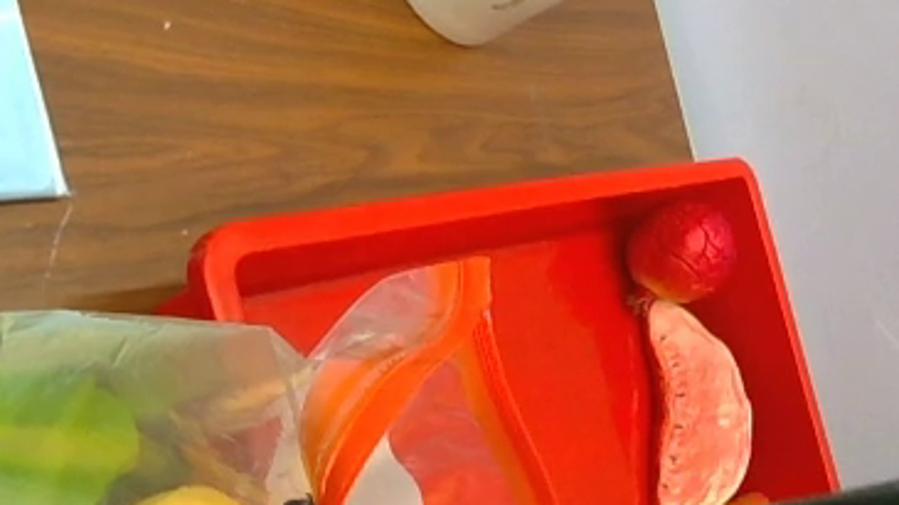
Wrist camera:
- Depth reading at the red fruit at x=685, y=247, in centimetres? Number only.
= 59.3
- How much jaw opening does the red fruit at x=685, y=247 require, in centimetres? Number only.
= 6.3
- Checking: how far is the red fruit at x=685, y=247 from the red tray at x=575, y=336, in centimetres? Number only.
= 8.9
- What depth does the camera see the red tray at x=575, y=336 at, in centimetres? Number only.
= 58.8
